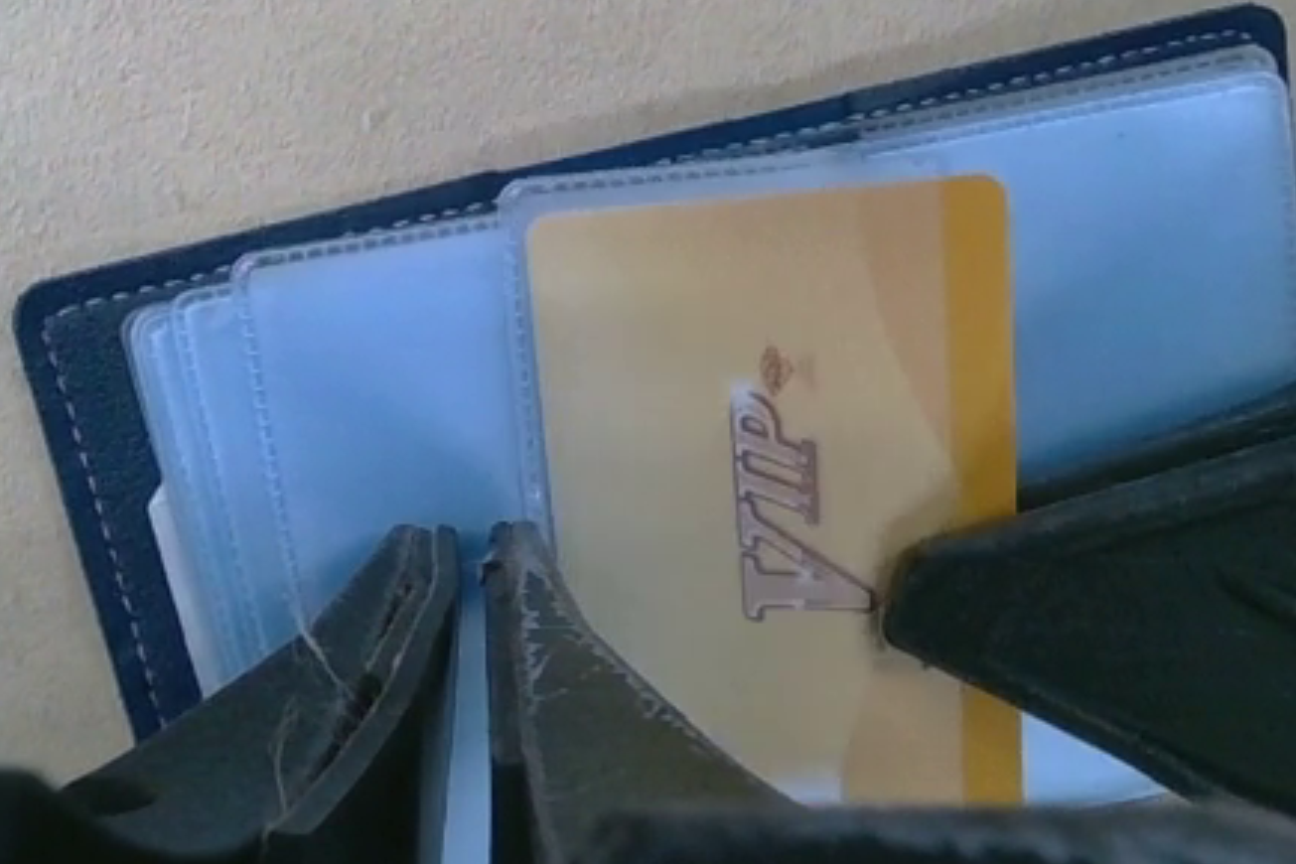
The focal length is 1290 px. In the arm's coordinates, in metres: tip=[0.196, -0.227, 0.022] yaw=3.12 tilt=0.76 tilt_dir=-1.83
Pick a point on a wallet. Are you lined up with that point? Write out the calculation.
Wallet: at (281, 385)
Spot straight below the gripper: (452, 528)
Error right in the image ≈ -0.020 m
Error up in the image ≈ 0.020 m
Image right, in the arm's axes = (cos(yaw), sin(yaw)) = (cos(3.12), sin(3.12)) = (-1.000, 0.022)
Image up, in the arm's axes = (-sin(yaw), cos(yaw)) = (-0.022, -1.000)
Move = error right × image right + error up × image up = -0.020 × (-1.000, 0.022) + 0.020 × (-0.022, -1.000) = (0.020, -0.020) m
New position = tip + move = (0.196, -0.227) + (0.020, -0.020) = (0.216, -0.247) m
Length of the move = √(0.020² + (-0.020)²) = 0.028 m
Lined up (within 0.02 m)? 0.028 ≥ 0.02, so no
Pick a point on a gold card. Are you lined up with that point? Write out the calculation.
Gold card: at (773, 353)
Spot straight below the gripper: (452, 528)
Error right in the image ≈ 0.035 m
Error up in the image ≈ 0.023 m
Image right, in the arm's axes = (cos(yaw), sin(yaw)) = (cos(3.12), sin(3.12)) = (-1.000, 0.022)
Image up, in the arm's axes = (-sin(yaw), cos(yaw)) = (-0.022, -1.000)
Move = error right × image right + error up × image up = 0.035 × (-1.000, 0.022) + 0.023 × (-0.022, -1.000) = (-0.036, -0.022) m
New position = tip + move = (0.196, -0.227) + (-0.036, -0.022) = (0.160, -0.249) m
Length of the move = √((-0.036)² + (-0.022)²) = 0.042 m
Lined up (within 0.02 m)? 0.042 ≥ 0.02, so no
